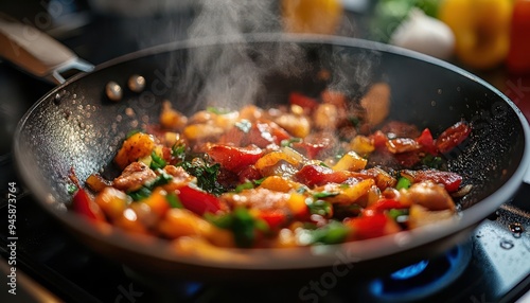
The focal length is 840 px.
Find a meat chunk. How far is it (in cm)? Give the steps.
Position in the image: (134, 177)
Opposite edges: (113, 185), (151, 170)
Apparent size = √((151 − 113)² + (185 − 170)²) = 41 px
True size ≈ 2.4 cm
Depth = focal length × true size ÷ apparent size = 840 × 2.4 ÷ 41 = 49.2 cm
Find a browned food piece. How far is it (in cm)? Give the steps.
Position in the image: (428, 196)
Opposite edges: (402, 191), (454, 202)
Apparent size = √((454 − 402)² + (202 − 191)²) = 53 px
True size ≈ 2.9 cm
Depth = focal length × true size ÷ apparent size = 840 × 2.9 ÷ 53 = 46.0 cm
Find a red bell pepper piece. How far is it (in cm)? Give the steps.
Position in the image: (437, 178)
Opposite edges: (402, 172), (460, 182)
Apparent size = √((460 − 402)² + (182 − 172)²) = 59 px
True size ≈ 3.5 cm
Depth = focal length × true size ÷ apparent size = 840 × 3.5 ÷ 59 = 49.8 cm
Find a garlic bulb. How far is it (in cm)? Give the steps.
Position in the image: (424, 35)
Opposite edges: (398, 28), (454, 45)
Apparent size = √((454 − 398)² + (45 − 28)²) = 59 px
True size ≈ 4.6 cm
Depth = focal length × true size ÷ apparent size = 840 × 4.6 ÷ 59 = 65.5 cm
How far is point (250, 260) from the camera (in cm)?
37.5
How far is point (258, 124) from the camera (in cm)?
56.5
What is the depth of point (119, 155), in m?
0.543
